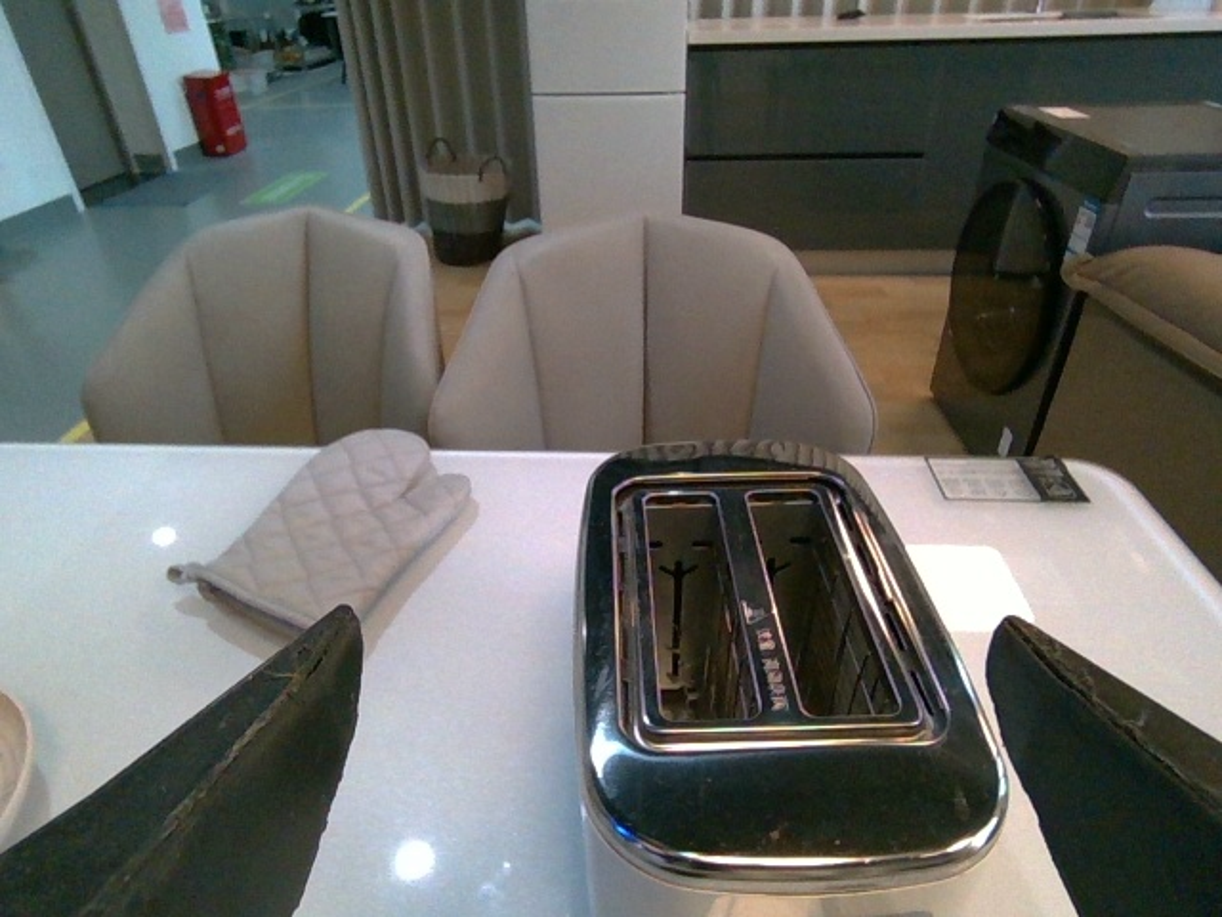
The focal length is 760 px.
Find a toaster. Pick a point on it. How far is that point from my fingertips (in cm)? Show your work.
Where the fingertips would meet: pixel (670, 637), depth ≈ 10.0 cm
Toaster: pixel (787, 749), depth ≈ 26.7 cm
Forward = object depth − fingertip depth = 26.7 − 10.0 = 16.7 cm
Right of the fingertips ≈ 5.4 cm
Down from the fingertips ≈ 7.7 cm
Straight-line distance = √(forward² + right² + down²) = √(16.7² + 5.4² + 7.7²) = 19.2 cm
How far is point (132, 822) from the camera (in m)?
0.063
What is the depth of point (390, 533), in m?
0.633
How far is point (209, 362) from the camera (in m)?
0.995
